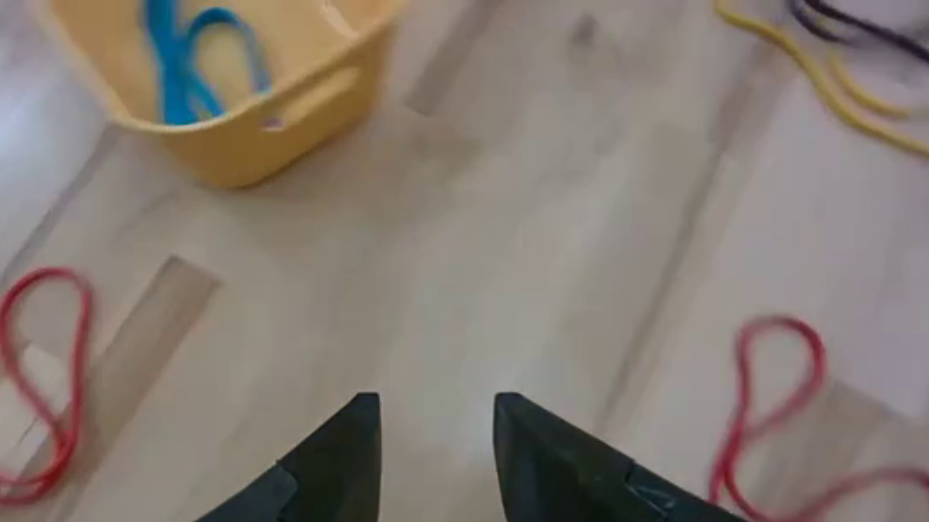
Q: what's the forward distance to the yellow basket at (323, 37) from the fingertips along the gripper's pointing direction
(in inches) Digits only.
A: 5.8
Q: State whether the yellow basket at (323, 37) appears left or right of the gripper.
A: left
